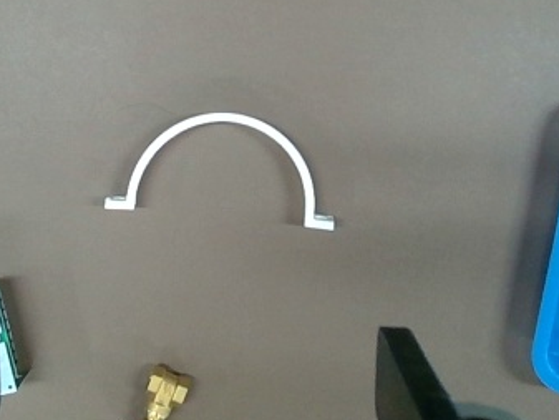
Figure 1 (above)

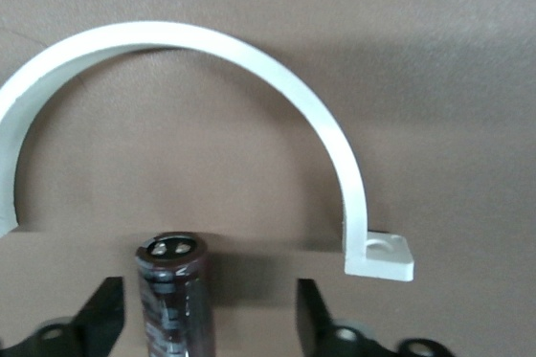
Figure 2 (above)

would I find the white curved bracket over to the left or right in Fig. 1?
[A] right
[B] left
B
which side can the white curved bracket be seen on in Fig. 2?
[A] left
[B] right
A
